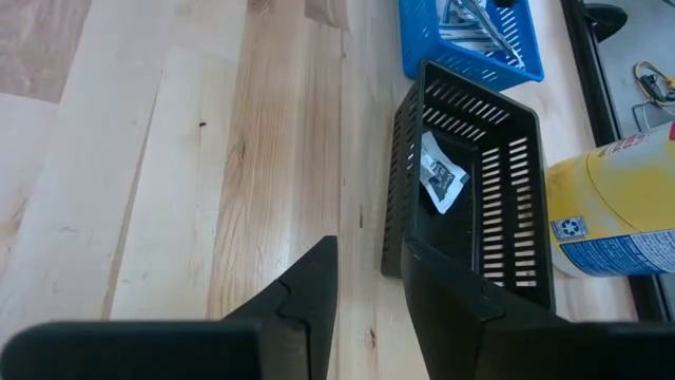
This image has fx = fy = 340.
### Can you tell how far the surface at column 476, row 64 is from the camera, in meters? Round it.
0.26 meters

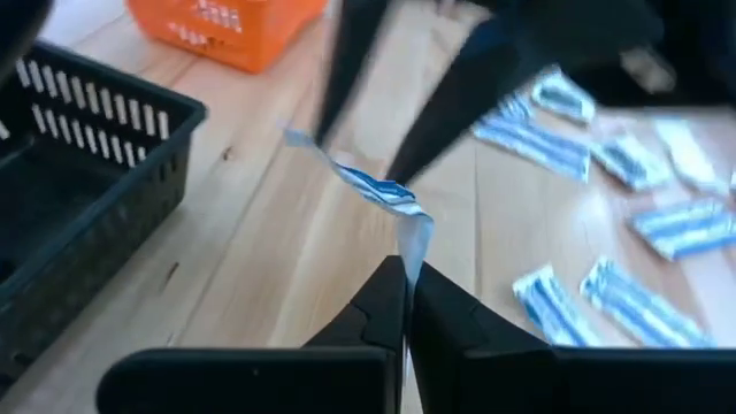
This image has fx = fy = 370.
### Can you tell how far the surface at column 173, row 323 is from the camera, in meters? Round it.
0.15 meters

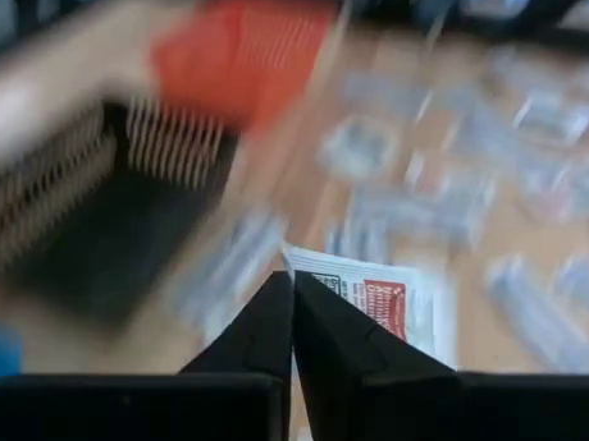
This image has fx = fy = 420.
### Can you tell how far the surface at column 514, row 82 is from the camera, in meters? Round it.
0.47 meters

